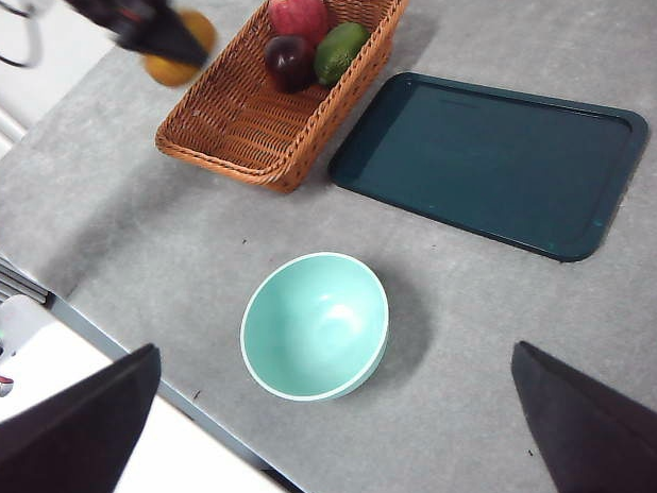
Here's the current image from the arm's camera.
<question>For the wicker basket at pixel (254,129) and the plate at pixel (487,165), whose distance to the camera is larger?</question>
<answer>That would be the wicker basket.</answer>
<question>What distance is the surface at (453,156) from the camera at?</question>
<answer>466 millimetres.</answer>
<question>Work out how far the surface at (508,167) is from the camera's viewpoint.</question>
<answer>Around 440 millimetres.</answer>
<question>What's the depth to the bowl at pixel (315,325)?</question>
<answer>Roughly 421 millimetres.</answer>
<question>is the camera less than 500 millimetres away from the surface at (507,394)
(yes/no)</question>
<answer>yes</answer>
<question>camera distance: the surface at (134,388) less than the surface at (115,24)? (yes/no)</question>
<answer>yes</answer>
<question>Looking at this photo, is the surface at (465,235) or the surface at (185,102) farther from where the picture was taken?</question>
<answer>I'd go with the surface at (185,102).</answer>
